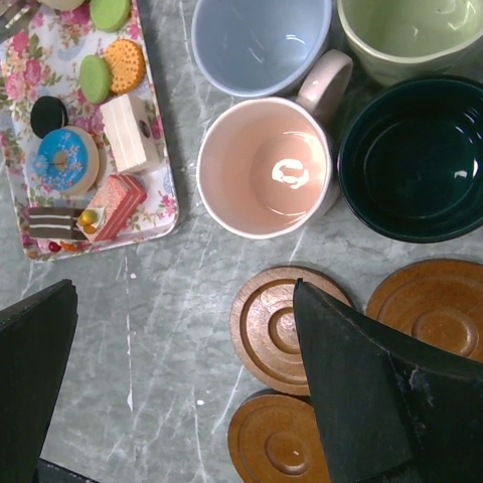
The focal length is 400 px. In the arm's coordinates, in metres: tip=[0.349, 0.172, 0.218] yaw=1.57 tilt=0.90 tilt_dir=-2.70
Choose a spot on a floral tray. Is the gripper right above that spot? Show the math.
Floral tray: pixel (35, 64)
Going straight down, the gripper lands at: (311, 243)
Error right in the picture ~ -0.302 m
Error up in the picture ~ 0.186 m
Picture right, in the arm's axes = (cos(yaw), sin(yaw)) = (cos(1.57), sin(1.57)) = (0.001, 1.000)
Picture up, in the arm's axes = (-sin(yaw), cos(yaw)) = (-1.000, 0.001)
Move = error right * picture right + error up * picture up = -0.302 * (0.001, 1.000) + 0.186 * (-1.000, 0.001) = (-0.186, -0.302) m
New position = tip + move = (0.349, 0.172) + (-0.186, -0.302) = (0.163, -0.130) m
Length of the move = sqrt((-0.186)**2 + (-0.302)**2) = 0.355 m
Lined up (within 0.02 m)? 0.355 >= 0.02, so no
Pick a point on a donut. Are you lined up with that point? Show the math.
Donut: pixel (66, 160)
Going straight down, the gripper lands at: (311, 243)
Error right in the picture ~ -0.229 m
Error up in the picture ~ 0.074 m
Picture right, in the arm's axes = (cos(yaw), sin(yaw)) = (cos(1.57), sin(1.57)) = (0.001, 1.000)
Picture up, in the arm's axes = (-sin(yaw), cos(yaw)) = (-1.000, 0.001)
Move = error right * picture right + error up * picture up = -0.229 * (0.001, 1.000) + 0.074 * (-1.000, 0.001) = (-0.074, -0.229) m
New position = tip + move = (0.349, 0.172) + (-0.074, -0.229) = (0.275, -0.057) m
Length of the move = sqrt((-0.074)**2 + (-0.229)**2) = 0.241 m
Lined up (within 0.02 m)? 0.241 >= 0.02, so no
